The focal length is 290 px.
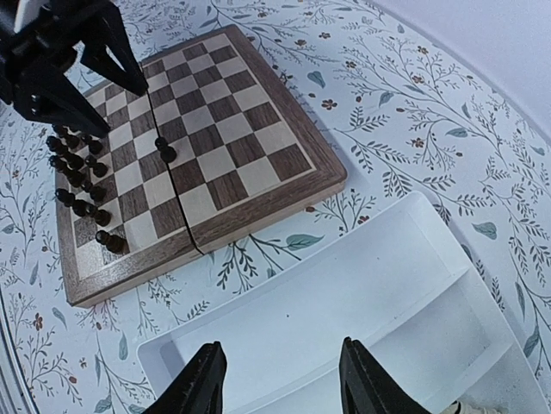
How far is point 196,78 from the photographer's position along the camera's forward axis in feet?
1.030

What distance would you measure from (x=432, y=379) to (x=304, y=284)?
0.461ft

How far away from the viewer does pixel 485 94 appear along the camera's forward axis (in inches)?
12.30

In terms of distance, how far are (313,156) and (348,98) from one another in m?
0.109

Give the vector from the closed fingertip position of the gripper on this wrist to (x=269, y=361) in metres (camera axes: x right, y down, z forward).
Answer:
(-0.008, 0.073, 0.119)

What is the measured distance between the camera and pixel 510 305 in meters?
0.208

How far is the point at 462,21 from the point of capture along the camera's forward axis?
321mm

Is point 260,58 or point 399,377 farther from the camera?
point 260,58

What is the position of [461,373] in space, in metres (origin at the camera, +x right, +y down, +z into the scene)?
(0.157, 0.143, 0.187)

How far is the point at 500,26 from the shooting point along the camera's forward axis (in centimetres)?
27.1

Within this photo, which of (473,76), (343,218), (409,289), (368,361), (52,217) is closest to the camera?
(368,361)

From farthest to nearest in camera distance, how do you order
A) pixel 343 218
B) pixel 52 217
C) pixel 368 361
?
pixel 52 217, pixel 343 218, pixel 368 361

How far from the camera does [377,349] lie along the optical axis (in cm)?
20.8

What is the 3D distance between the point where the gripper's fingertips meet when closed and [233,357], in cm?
14.5

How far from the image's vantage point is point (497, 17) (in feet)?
0.877

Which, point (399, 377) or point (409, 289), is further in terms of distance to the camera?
point (409, 289)

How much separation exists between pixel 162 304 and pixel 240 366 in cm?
8.8

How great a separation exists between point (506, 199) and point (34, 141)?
2.107 ft

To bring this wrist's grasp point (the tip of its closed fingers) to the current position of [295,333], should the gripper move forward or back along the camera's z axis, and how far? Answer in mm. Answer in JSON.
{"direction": "forward", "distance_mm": 127}

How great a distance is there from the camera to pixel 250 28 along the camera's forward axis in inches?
15.37

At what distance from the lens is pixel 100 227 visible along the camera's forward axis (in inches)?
9.69

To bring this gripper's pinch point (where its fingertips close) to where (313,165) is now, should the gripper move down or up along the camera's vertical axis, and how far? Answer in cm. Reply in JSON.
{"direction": "up", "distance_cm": 8.7}

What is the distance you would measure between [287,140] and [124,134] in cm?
18.0

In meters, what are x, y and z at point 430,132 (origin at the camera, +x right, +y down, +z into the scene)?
(0.171, -0.081, 0.291)

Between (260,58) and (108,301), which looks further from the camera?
(260,58)

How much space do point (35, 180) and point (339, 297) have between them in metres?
0.408

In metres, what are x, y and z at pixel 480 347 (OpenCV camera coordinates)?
(0.181, 0.126, 0.196)
